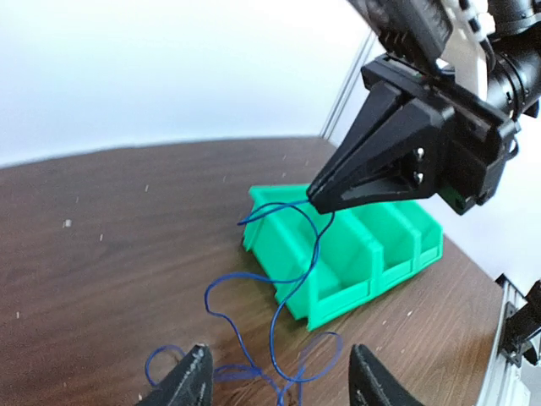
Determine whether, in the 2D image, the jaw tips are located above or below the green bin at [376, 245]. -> The jaw tips appear below the green bin at [376, 245] in the 2D image.
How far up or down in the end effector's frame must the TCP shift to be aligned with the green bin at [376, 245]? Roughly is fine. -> Move 10 cm down.
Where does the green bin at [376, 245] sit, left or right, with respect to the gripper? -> Pretty sure it's right.
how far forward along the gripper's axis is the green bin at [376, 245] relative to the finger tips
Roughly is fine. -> It's 24 cm.
